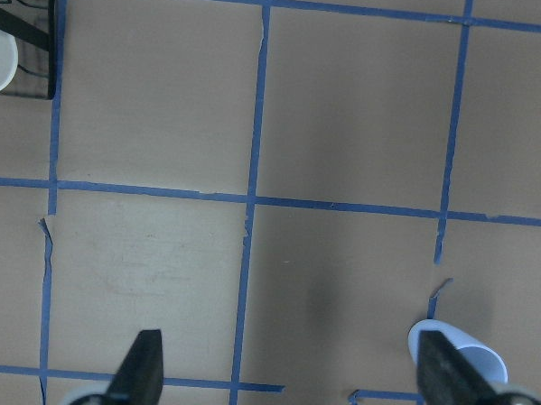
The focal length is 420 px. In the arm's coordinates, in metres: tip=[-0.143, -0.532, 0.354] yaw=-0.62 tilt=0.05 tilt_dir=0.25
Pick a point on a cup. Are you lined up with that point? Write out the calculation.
Cup: pixel (485, 360)
Going straight down, the gripper lands at: (255, 217)
Offset right in the image ~ 0.246 m
Offset up in the image ~ -0.148 m
Image right, in the arm's axes = (cos(yaw), sin(yaw)) = (cos(-0.62), sin(-0.62)) = (0.814, -0.581)
Image up, in the arm's axes = (-sin(yaw), cos(yaw)) = (0.581, 0.814)
Move = offset right * image right + offset up * image up = 0.246 * (0.814, -0.581) + (-0.148) * (0.581, 0.814) = (0.114, -0.263) m
Goal = tip + move = (-0.143, -0.532) + (0.114, -0.263) = (-0.029, -0.795) m
Distance to move = sqrt(0.114**2 + (-0.263)**2) = 0.287 m
Lined up (within 0.02 m)? 0.287 >= 0.02, so no
